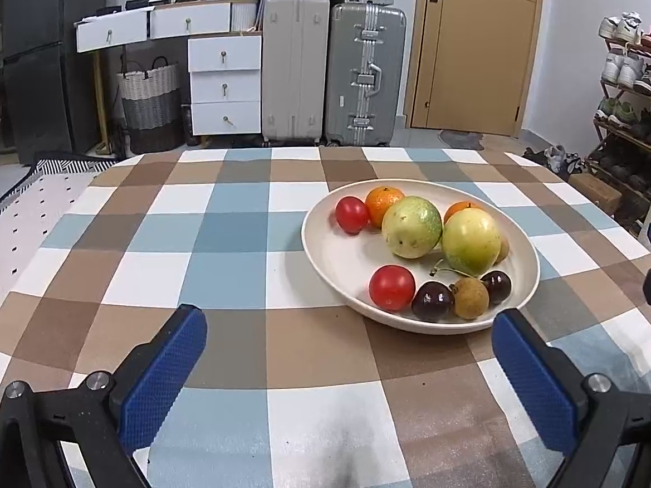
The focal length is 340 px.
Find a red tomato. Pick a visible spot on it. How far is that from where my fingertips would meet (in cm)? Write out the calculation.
Where the fingertips would meet: pixel (346, 298), depth ≈ 13.1 cm
Red tomato: pixel (392, 286), depth ≈ 22.7 cm
Forward = object depth − fingertip depth = 22.7 − 13.1 = 9.6 cm
Right of the fingertips ≈ 3.1 cm
Down from the fingertips ≈ 1.7 cm
Straight-line distance = √(forward² + right² + down²) = √(9.6² + 3.1² + 1.7²) = 10.2 cm
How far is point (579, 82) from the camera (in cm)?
172.9
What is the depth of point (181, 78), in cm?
157.7
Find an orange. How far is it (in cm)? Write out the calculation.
Position in the image: (377, 203)
Edge pixels: (369, 216), (392, 187)
Size in pixels = √((392 − 369)² + (216 − 187)²) = 37 px
True size ≈ 3.5 cm
Depth = focal length × true size / size in pixels = 340 × 3.5 / 37 = 32.2 cm
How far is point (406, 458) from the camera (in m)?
0.14
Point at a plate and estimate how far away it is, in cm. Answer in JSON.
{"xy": [346, 260], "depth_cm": 28.4}
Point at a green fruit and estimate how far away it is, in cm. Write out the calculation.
Position in the image: (411, 223)
Edge pixels: (385, 242), (439, 212)
Size in pixels = √((439 − 385)² + (242 − 212)²) = 62 px
True size ≈ 5.0 cm
Depth = focal length × true size / size in pixels = 340 × 5.0 / 62 = 27.4 cm
